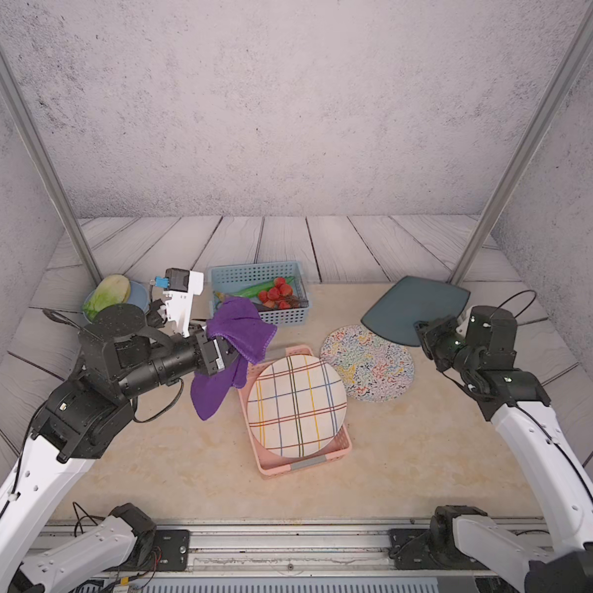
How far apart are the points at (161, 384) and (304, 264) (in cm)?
80.9
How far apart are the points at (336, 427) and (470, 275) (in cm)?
71.9
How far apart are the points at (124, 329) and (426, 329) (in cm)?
53.1
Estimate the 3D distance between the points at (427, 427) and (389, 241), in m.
0.552
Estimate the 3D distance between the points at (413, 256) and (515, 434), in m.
0.796
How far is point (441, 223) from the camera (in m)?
1.100
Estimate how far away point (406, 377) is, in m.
1.003
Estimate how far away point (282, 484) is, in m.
0.836
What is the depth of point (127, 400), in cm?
45.8
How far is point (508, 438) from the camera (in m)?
0.505
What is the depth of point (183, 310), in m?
0.498
